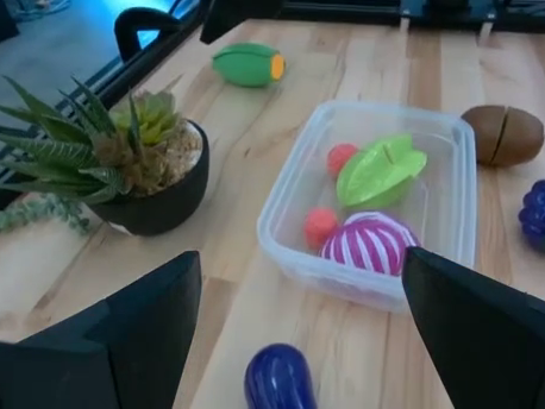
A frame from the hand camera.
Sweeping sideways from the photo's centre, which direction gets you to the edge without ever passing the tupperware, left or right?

left

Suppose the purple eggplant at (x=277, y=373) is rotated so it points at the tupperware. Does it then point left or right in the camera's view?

right

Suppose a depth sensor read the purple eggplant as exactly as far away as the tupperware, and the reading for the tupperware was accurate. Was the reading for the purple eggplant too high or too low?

too high

